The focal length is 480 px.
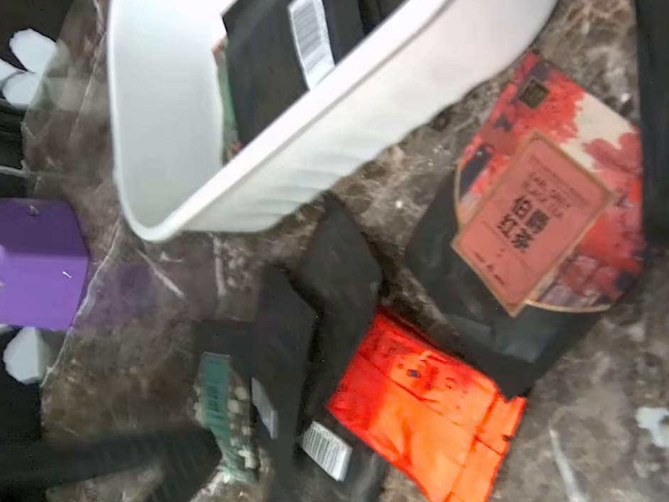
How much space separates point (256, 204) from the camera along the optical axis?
0.234 meters

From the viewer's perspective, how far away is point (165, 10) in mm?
303

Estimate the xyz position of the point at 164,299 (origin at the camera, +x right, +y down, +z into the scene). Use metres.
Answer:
(-0.125, 0.035, 0.386)

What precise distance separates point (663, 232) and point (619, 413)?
0.054 metres

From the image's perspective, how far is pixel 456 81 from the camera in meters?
0.167

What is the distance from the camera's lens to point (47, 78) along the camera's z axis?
0.660m

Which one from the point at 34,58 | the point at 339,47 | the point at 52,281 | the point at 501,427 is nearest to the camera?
the point at 501,427

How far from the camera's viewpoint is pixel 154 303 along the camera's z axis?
39.9 centimetres

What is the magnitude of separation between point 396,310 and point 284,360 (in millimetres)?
75

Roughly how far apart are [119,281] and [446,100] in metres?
0.365

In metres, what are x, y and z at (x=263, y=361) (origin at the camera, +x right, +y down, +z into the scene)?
(-0.038, 0.058, 0.276)

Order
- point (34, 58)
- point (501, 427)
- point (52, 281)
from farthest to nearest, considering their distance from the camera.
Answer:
point (34, 58)
point (52, 281)
point (501, 427)

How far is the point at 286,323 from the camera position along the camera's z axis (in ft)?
0.851

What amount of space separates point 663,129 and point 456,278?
0.086 meters

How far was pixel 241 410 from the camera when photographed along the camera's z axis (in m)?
0.290

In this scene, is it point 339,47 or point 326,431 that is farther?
point 326,431

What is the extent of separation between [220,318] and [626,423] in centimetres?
25.1

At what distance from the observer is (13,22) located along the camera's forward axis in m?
0.636

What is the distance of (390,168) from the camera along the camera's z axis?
22.1 cm

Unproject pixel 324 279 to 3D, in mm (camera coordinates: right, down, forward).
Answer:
(-3, 14, 239)

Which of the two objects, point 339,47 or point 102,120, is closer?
point 339,47

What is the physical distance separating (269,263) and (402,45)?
17.5cm

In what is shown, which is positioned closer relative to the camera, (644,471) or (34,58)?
(644,471)
